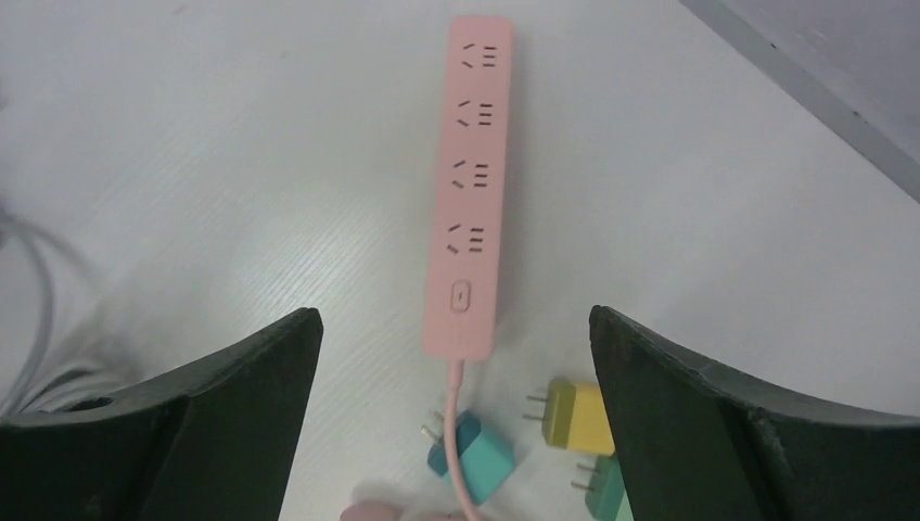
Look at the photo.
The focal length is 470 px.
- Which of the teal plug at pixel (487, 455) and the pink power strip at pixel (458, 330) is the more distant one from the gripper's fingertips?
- the teal plug
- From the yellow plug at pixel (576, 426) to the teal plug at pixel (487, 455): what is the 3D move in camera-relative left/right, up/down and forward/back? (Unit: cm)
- left by 5.7 centimeters; down by 1.9 centimeters; forward by 0.0 centimeters
